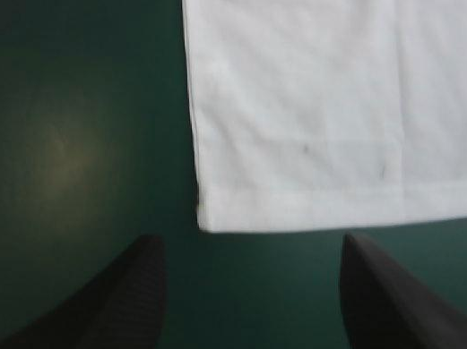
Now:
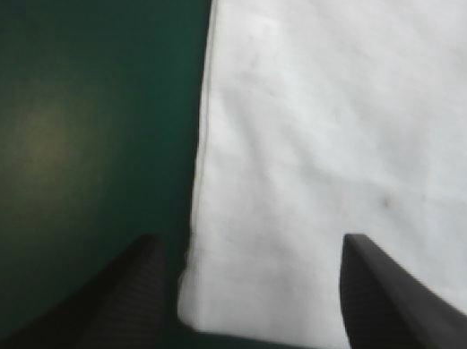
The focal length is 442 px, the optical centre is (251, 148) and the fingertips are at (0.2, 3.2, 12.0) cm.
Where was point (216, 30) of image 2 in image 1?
[191, 74]
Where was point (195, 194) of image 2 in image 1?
[196, 164]
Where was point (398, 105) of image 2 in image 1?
[302, 95]
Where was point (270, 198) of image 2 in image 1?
[239, 159]
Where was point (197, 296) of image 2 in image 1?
[207, 216]
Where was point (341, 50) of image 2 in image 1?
[265, 70]
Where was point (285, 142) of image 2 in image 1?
[242, 127]
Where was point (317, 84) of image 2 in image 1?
[255, 92]
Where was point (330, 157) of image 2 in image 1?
[269, 131]
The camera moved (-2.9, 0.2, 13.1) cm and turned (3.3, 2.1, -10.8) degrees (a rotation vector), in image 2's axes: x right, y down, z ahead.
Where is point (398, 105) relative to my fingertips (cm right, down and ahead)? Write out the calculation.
Same point in image 1: (302, 95)
Lens distortion: small
With the camera's turn undone = (302, 95) rotated by (-3.3, -2.1, 10.8) degrees = (292, 130)
Shift in x = 292 - 398 = -106 px
Pixels from centre = 292 - 251 = 41 px
Depth = (focal length * move right - pixels from centre * move ahead) / shift = (442 * (-2.9) - 41 * 13.1) / (-106) = (-1281.8 - 537.1) / (-106) = -1818.9 / (-106) = 17.2 cm
Right of the camera = (x - centre x) * depth / focal length = (398 - 251) * 17.2 / 442 = 5.7 cm
Down from the camera = (y - centre y) * depth / focal length = (105 - 148) * 17.2 / 442 = -1.7 cm
From the fingertips = (right, down, depth) - fingertips = (5.7, -1.7, 17.2) - (0.2, 3.2, 12.0) = (5.5, -4.9, 5.2) cm
Between the fingers? no
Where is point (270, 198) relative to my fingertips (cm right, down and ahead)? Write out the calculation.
Same point in image 1: (239, 159)
Lens distortion: small
With the camera's turn undone = (239, 159) rotated by (-3.3, -2.1, 10.8) degrees = (219, 180)
Shift in x = 219 - 270 = -51 px
Pixels from centre = 219 - 251 = -32 px
Depth = (focal length * move right - pixels from centre * move ahead) / shift = (442 * (-2.9) - (-32) * 13.1) / (-51) = (-1281.8 - (-419.2)) / (-51) = -862.6 / (-51) = 16.9 cm
Right of the camera = (x - centre x) * depth / focal length = (270 - 251) * 16.9 / 442 = 0.7 cm
Down from the camera = (y - centre y) * depth / focal length = (198 - 148) * 16.9 / 442 = 1.9 cm
From the fingertips = (right, down, depth) - fingertips = (0.7, 1.9, 16.9) - (0.2, 3.2, 12.0) = (0.5, -1.3, 4.9) cm
Between the fingers? no
